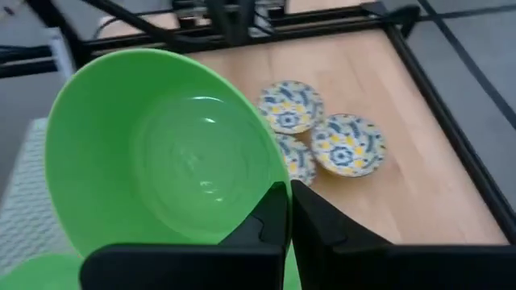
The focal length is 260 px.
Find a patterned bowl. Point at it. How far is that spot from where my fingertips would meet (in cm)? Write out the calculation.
Where the fingertips would meet: at (285, 190), depth ≈ 10.9 cm
Patterned bowl: at (348, 143), depth ≈ 48.6 cm
Forward = object depth − fingertip depth = 48.6 − 10.9 = 37.7 cm
Right of the fingertips ≈ 15.5 cm
Down from the fingertips ≈ -2.3 cm
Straight-line distance = √(forward² + right² + down²) = √(37.7² + 15.5² + (-2.3)²) = 40.8 cm
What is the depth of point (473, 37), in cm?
186.6
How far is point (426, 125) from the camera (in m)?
0.511
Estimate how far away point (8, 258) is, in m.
0.289
